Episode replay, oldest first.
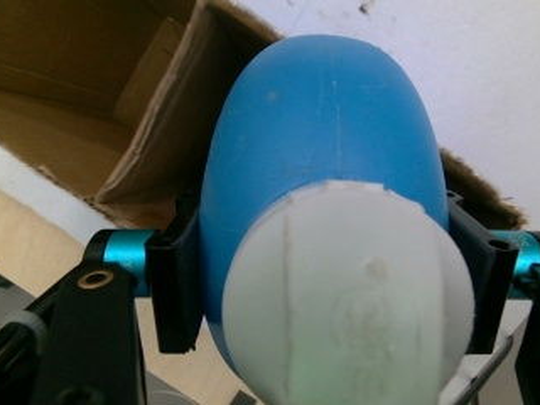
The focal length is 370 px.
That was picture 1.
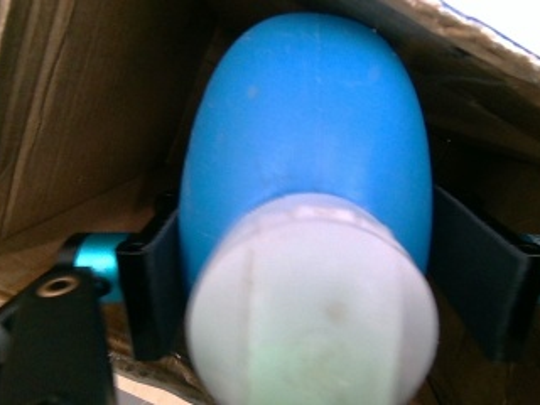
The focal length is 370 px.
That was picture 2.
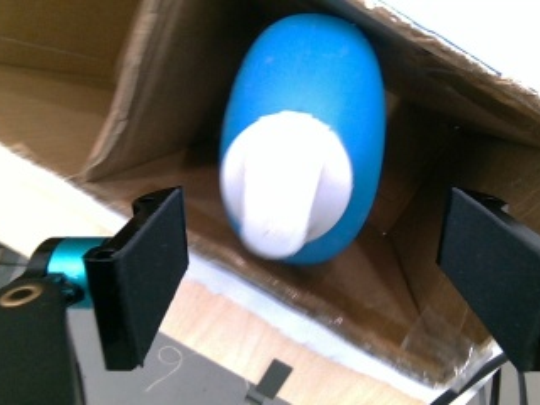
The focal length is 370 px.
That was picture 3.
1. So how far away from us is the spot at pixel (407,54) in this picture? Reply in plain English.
The distance from the camera to the spot at pixel (407,54) is 12.7cm.
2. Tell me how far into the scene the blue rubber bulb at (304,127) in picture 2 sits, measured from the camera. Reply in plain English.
Seen from the camera, the blue rubber bulb at (304,127) in picture 2 lies at a depth of 7.0cm.
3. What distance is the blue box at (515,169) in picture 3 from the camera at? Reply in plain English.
The blue box at (515,169) in picture 3 appears at a camera distance of 16.0cm.
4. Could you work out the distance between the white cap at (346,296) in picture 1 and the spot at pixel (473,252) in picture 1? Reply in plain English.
The spot at pixel (473,252) in picture 1 lies at a distance from the white cap at (346,296) in picture 1 of about 4.4cm.
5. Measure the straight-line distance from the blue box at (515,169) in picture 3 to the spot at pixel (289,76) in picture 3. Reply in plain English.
The blue box at (515,169) in picture 3 and the spot at pixel (289,76) in picture 3 sit about 11.6cm from each other.
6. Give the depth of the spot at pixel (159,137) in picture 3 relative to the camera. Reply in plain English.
From where the picture was taken, the spot at pixel (159,137) in picture 3 is about 17.4cm away.
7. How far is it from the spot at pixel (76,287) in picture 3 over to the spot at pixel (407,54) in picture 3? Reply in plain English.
The spot at pixel (76,287) in picture 3 and the spot at pixel (407,54) in picture 3 are 12.3cm apart.
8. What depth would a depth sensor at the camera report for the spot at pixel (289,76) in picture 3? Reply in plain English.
As far as I can tell, the spot at pixel (289,76) in picture 3 is 11.5cm from the camera.
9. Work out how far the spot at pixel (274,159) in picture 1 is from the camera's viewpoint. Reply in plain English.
The spot at pixel (274,159) in picture 1 is at a depth of 7.6cm.
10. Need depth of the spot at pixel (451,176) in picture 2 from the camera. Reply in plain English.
The distance from the camera to the spot at pixel (451,176) in picture 2 is 20.6cm.
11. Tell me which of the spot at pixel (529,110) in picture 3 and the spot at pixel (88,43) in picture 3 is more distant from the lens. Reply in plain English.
Of the spot at pixel (529,110) in picture 3 and the spot at pixel (88,43) in picture 3, the more remote from the camera is the spot at pixel (88,43) in picture 3.
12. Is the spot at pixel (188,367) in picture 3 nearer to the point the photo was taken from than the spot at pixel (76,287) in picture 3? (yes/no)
No
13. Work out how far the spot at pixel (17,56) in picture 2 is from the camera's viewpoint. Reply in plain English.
Along the camera's viewing axis, the spot at pixel (17,56) in picture 2 is 7.6cm out.
